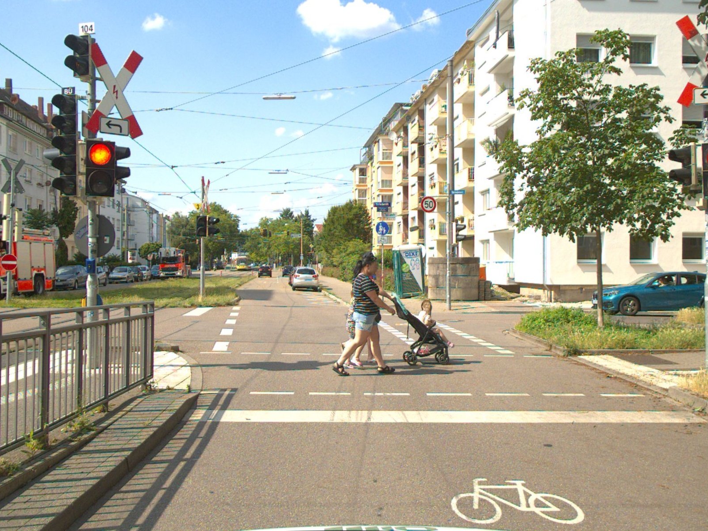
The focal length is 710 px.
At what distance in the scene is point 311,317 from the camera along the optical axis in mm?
21299

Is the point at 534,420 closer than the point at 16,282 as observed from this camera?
Yes

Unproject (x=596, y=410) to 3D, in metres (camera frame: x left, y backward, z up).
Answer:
(-2.49, -7.41, -1.43)

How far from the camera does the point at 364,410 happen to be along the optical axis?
7418 millimetres

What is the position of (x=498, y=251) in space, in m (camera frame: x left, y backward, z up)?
(-7.93, -39.29, 0.73)

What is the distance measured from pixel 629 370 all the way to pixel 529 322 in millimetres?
5866

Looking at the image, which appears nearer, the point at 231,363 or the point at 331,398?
the point at 331,398

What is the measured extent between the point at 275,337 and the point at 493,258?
86.6 feet

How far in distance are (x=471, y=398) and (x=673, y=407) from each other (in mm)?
2117

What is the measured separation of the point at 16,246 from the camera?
3209 cm

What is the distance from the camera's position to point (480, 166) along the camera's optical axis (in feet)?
138

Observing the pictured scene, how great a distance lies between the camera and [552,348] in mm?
13419

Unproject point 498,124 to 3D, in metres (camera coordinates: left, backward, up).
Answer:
(-7.35, -36.36, 6.83)

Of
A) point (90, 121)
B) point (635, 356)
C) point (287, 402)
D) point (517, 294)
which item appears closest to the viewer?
point (287, 402)

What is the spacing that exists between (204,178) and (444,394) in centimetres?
1964

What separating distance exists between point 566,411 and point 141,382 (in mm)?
4546

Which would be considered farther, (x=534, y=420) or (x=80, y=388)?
(x=534, y=420)

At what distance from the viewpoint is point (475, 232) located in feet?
142

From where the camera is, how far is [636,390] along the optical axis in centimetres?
863

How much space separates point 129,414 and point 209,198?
2071 cm

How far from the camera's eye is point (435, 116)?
5218 centimetres

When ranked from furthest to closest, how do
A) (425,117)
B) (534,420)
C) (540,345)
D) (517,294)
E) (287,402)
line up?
(425,117)
(517,294)
(540,345)
(287,402)
(534,420)

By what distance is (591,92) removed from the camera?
50.6 ft
